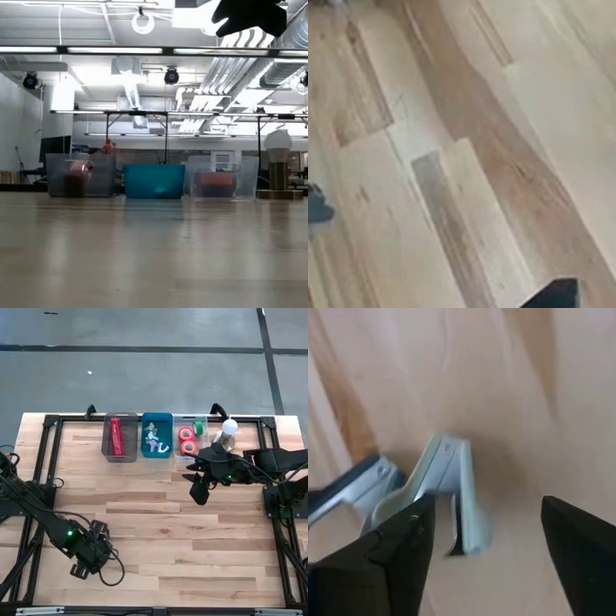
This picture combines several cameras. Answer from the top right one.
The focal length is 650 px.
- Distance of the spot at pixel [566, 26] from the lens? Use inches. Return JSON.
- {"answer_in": 20.2}
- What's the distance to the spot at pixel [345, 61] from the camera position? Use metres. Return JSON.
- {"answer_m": 0.562}
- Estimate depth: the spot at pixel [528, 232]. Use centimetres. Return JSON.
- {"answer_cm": 41.6}
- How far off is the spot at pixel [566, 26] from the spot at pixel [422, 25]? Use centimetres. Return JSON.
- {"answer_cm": 12.3}
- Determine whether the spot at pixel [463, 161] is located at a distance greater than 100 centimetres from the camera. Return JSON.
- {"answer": false}
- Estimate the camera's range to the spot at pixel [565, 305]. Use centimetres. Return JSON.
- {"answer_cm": 9.1}
